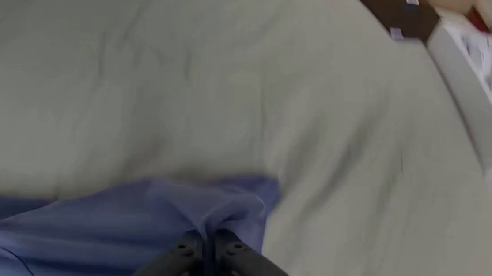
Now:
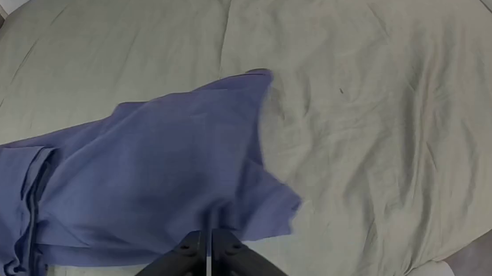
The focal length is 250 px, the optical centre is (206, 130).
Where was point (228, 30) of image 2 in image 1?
[92, 110]
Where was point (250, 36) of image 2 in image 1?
[108, 123]
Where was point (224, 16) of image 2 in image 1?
[97, 88]
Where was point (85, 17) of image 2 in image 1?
[4, 48]
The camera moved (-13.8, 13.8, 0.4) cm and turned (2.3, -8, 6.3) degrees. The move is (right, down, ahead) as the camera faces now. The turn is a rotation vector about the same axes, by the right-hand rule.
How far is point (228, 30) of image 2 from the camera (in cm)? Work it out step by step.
Match in image 1: (92, 110)
Lens distortion: too large to triangulate
Depth by eye ~ 32.6 cm
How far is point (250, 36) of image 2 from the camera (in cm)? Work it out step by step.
Match in image 1: (108, 123)
Lens distortion: too large to triangulate
Depth by eye ~ 31.1 cm
